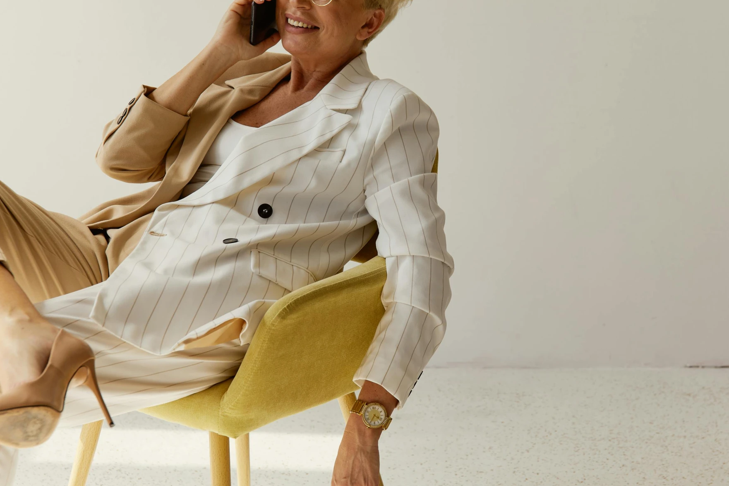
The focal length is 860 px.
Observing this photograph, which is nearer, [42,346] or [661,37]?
[42,346]

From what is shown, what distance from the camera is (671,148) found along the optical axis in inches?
122

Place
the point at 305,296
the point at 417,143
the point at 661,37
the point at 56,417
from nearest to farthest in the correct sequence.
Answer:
the point at 56,417 → the point at 305,296 → the point at 417,143 → the point at 661,37

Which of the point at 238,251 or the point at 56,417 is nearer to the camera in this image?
the point at 56,417

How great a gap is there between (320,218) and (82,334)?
51cm

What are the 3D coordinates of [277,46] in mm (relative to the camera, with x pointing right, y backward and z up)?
(-337, -3326, 764)

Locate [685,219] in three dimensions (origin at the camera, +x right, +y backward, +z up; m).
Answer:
(1.21, -3.16, 0.09)

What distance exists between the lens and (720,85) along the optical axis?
3062 millimetres

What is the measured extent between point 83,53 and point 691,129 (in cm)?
223

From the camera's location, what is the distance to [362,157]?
1684 mm

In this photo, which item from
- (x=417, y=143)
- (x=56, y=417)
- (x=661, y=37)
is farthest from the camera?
(x=661, y=37)

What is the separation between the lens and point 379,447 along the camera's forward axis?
8.40 feet

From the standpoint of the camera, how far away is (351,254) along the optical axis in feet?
5.80

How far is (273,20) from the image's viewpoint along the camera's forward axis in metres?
1.87

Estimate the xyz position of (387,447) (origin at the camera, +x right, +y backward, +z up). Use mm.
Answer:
(69, -2539, -602)

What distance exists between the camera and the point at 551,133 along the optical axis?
3118mm

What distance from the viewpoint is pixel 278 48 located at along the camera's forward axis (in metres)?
3.29

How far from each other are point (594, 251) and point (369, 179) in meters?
1.74

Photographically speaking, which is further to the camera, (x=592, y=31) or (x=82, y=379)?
(x=592, y=31)

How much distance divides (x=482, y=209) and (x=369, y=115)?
60.4 inches

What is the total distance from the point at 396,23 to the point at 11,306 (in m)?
2.12

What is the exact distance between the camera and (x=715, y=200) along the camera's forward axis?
10.3 ft

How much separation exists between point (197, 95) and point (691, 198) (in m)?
2.05
